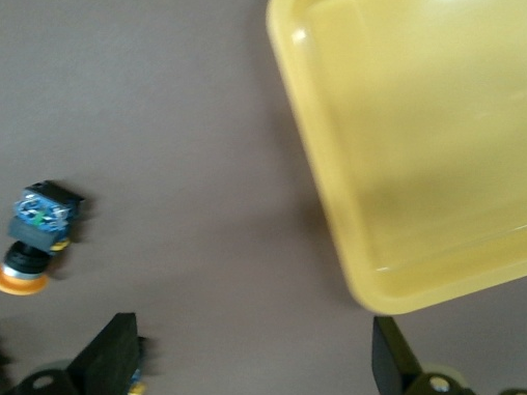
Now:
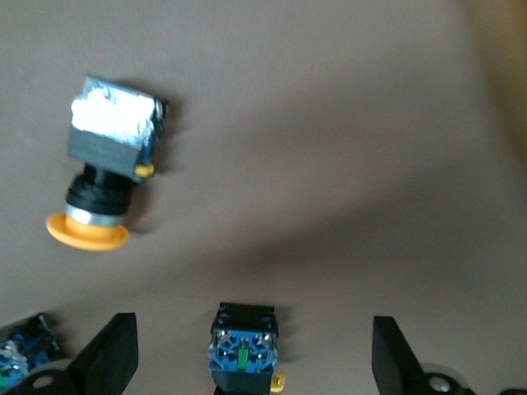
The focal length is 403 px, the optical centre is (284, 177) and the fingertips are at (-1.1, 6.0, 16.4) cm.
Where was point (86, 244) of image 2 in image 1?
[13, 290]
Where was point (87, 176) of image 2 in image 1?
[19, 248]
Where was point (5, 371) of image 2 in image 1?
out of view
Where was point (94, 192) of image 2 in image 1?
[23, 259]
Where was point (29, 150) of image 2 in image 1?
out of view
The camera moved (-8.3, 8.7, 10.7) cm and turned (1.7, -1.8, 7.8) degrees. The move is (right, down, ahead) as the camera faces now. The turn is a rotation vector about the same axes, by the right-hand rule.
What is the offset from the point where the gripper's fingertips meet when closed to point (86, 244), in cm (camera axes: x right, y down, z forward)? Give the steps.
In image 1: (13, 290)
Lens distortion: small
Without the rotation = (13, 290) rotated by (-1.7, 1.8, -7.8) degrees = (47, 335)
Shift in y = 335 - 244 = 91 px
Pixels from centre = 335 - 177 = 158 px
Depth = (focal length * move down - pixels from centre * move ahead) / shift = (403 * 8.7 - 158 * 10.7) / 91 = (3506.1 - 1690.6) / 91 = 1815.5 / 91 = 20.0 cm
Right of the camera = (x - centre x) * depth / focal length = (86 - 284) * 20.0 / 403 = -9.8 cm
Down from the camera = (y - centre y) * depth / focal length = (244 - 177) * 20.0 / 403 = 3.3 cm
From the fingertips = (right, down, depth) - fingertips = (-9.8, 3.3, 20.0) - (-1.1, 6.0, 16.4) = (-8.7, -2.7, 3.6) cm
Is that point where the fingertips would close? no
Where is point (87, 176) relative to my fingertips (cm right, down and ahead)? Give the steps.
In image 1: (19, 248)
Lens distortion: small
Without the rotation = (19, 248) rotated by (-1.7, 1.8, -7.8) degrees = (48, 293)
Shift in y = 293 - 176 = 117 px
Pixels from centre = 293 - 177 = 116 px
Depth = (focal length * move down - pixels from centre * move ahead) / shift = (403 * 8.7 - 116 * 10.7) / 117 = (3506.1 - 1241.2) / 117 = 2264.9 / 117 = 19.4 cm
Right of the camera = (x - centre x) * depth / focal length = (87 - 284) * 19.4 / 403 = -9.5 cm
Down from the camera = (y - centre y) * depth / focal length = (176 - 177) * 19.4 / 403 = 0.0 cm
From the fingertips = (right, down, depth) - fingertips = (-9.5, 0.0, 19.4) - (-1.1, 6.0, 16.4) = (-8.4, -6.0, 3.0) cm
Is that point where the fingertips would close? no
